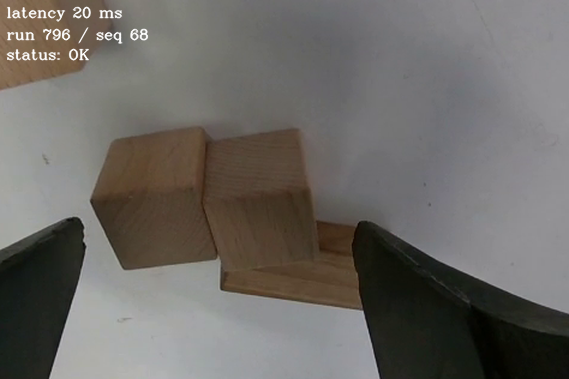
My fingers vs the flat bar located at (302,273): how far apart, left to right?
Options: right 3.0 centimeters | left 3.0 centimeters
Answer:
right 3.0 centimeters
